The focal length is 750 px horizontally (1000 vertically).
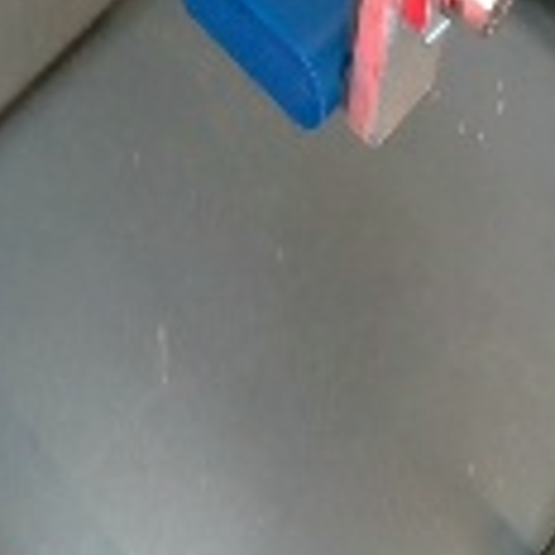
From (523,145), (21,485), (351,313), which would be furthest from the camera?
(523,145)

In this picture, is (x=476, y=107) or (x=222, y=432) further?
(x=476, y=107)

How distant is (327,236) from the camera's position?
0.26 metres

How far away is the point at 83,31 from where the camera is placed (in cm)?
27.8

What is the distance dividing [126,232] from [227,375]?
0.05 metres

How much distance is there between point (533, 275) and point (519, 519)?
0.06 m

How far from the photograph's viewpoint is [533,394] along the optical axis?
24.2 cm

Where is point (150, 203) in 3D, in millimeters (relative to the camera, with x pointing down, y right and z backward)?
(-20, -45, -262)

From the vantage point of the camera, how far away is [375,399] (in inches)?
9.48

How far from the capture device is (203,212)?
261 millimetres

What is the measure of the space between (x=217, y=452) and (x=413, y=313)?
0.236ft

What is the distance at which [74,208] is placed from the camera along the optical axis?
0.26 m

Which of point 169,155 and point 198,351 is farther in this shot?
point 169,155

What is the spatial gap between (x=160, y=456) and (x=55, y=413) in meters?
0.04

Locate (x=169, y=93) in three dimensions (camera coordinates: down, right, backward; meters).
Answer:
(-0.052, -0.040, -0.277)

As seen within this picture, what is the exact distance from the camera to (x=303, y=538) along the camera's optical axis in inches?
8.92

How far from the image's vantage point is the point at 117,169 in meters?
0.27

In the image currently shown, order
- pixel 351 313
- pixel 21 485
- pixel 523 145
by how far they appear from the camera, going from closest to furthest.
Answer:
pixel 21 485
pixel 351 313
pixel 523 145

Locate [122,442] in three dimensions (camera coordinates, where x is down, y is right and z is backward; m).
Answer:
(0.038, -0.048, -0.235)

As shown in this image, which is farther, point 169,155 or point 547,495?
point 169,155

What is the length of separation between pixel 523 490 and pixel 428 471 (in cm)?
2.8

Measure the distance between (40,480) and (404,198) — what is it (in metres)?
0.14

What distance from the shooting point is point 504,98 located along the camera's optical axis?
0.28 m
